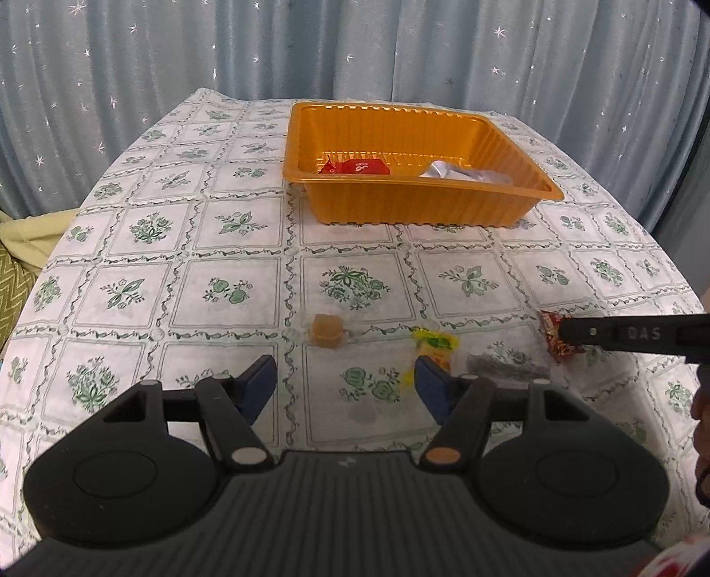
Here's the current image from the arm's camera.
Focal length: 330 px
1. Keeping the brown sweet seen at (326,329) where it is, which way must the red-brown snack packet seen at (554,339) be moved to reach it, right or left?
Left
2. For moving the orange tray seen at (398,209) to the brown sweet seen at (326,329), state the direction in the image: up or down.
Down
3. quick one: does the red-brown snack packet seen at (554,339) move right or left to get to the orange tray seen at (398,209)?
Left
4. On screen, relative to the orange tray seen at (398,209), is the yellow candy seen at (437,347) up or down?
Down
5. Picture-wise, is the orange tray seen at (398,209) up or down from the red-brown snack packet seen at (554,339)?
Up
